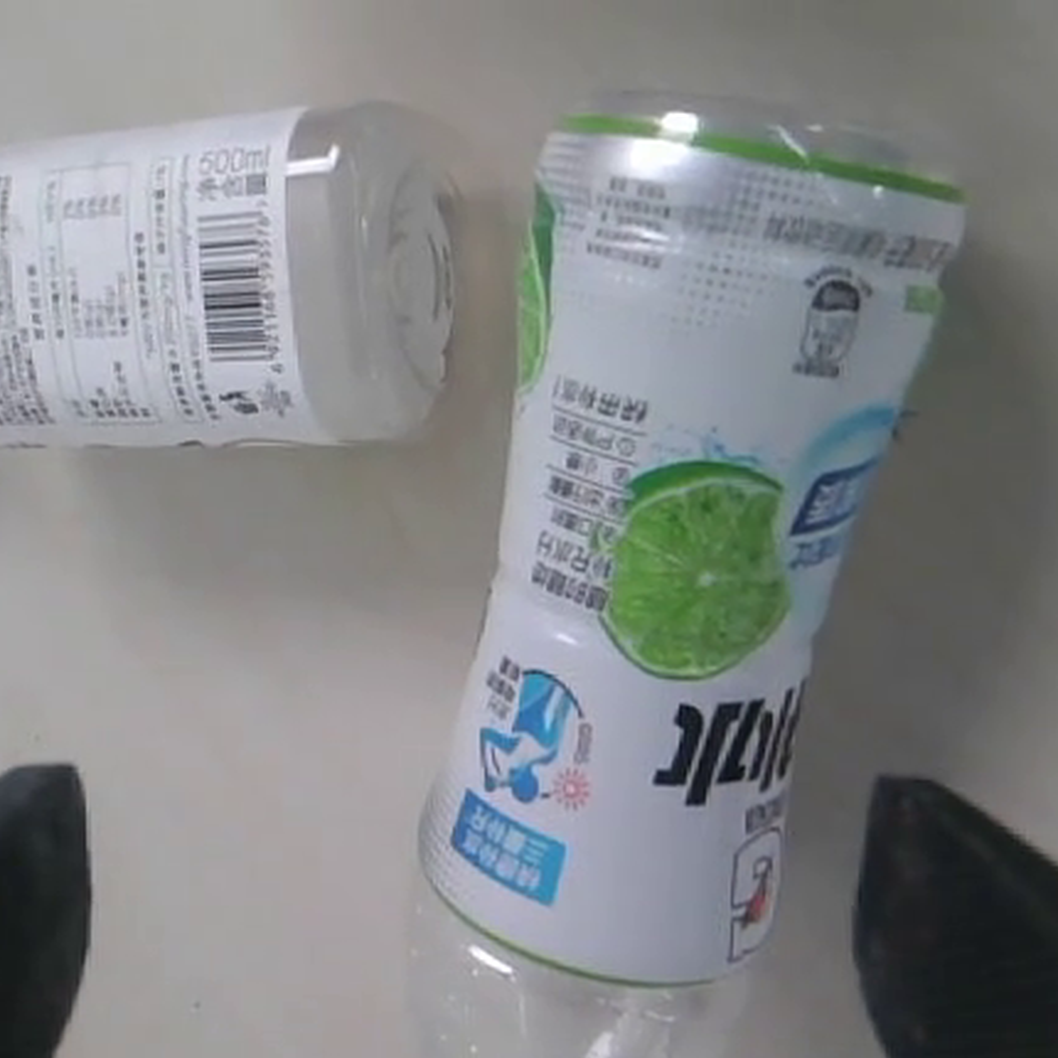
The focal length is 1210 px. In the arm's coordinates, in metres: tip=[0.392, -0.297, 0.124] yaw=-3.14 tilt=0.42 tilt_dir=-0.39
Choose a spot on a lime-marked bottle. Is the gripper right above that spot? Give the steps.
Lime-marked bottle: pixel (729, 276)
Where the gripper would land: (677, 642)
Offset right in the picture ≈ 0.007 m
Offset up in the picture ≈ 0.057 m
Picture right, in the arm's axes = (cos(yaw), sin(yaw)) = (cos(-3.14), sin(-3.14)) = (-1.000, -0.002)
Picture up, in the arm's axes = (-sin(yaw), cos(yaw)) = (0.002, -1.000)
Move = offset right · picture right + offset up · picture up = 0.007 · (-1.000, -0.002) + 0.057 · (0.002, -1.000) = (-0.007, -0.057) m
Target = tip + move = (0.392, -0.297) + (-0.007, -0.057) = (0.385, -0.354) m
Length of the move = √((-0.007)² + (-0.057)²) = 0.057 m
Lined up (within 0.02 m)? 0.057 ≥ 0.02, so no
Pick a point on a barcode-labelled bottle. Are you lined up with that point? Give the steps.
Barcode-labelled bottle: pixel (210, 281)
Where the gripper would land: (677, 642)
Offset right in the picture ≈ -0.084 m
Offset up in the picture ≈ 0.056 m
Picture right, in the arm's axes = (cos(yaw), sin(yaw)) = (cos(-3.14), sin(-3.14)) = (-1.000, -0.002)
Picture up, in the arm's axes = (-sin(yaw), cos(yaw)) = (0.002, -1.000)
Move = offset right · picture right + offset up · picture up = -0.084 · (-1.000, -0.002) + 0.056 · (0.002, -1.000) = (0.084, -0.056) m
Target = tip + move = (0.392, -0.297) + (0.084, -0.056) = (0.476, -0.353) m
Length of the move = √(0.084² + (-0.056)²) = 0.101 m
Lined up (within 0.02 m)? 0.101 ≥ 0.02, so no
